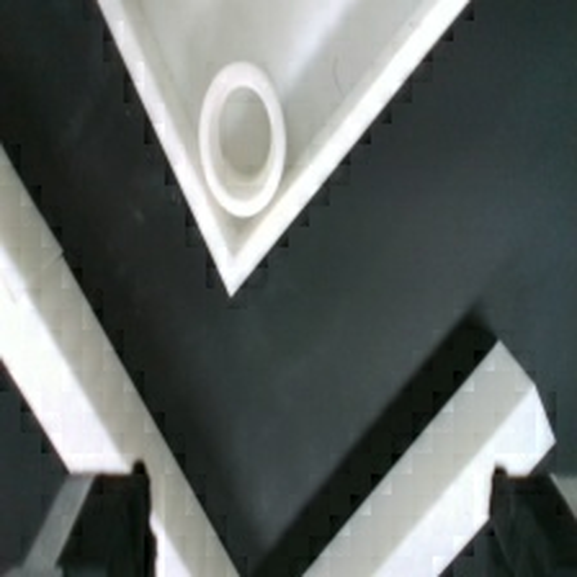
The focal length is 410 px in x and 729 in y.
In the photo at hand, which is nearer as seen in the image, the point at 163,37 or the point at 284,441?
the point at 163,37

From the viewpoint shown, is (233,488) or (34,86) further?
(233,488)

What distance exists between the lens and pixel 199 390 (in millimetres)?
204

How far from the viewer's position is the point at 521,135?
190mm

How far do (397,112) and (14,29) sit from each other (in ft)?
0.553

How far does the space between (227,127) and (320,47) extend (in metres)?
0.046

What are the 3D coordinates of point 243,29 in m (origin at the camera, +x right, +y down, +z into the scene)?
(-0.021, -0.062, 0.176)

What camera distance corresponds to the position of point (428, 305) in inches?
7.94

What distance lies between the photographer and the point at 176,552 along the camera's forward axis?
0.186m

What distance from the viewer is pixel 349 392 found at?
0.207m

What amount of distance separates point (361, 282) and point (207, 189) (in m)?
0.078

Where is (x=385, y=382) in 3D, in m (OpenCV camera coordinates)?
(0.047, 0.028, 0.208)

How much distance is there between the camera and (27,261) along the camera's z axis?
0.572 feet

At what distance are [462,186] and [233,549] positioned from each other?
15.7 centimetres

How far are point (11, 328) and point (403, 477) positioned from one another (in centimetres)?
18.1

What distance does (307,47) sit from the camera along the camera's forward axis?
0.179m

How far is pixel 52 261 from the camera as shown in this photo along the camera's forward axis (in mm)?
186

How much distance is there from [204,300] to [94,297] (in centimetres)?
5.2

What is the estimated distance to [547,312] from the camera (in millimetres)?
205

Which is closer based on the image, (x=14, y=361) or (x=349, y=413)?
(x=14, y=361)

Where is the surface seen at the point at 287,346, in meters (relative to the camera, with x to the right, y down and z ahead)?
(-0.003, 0.018, 0.202)
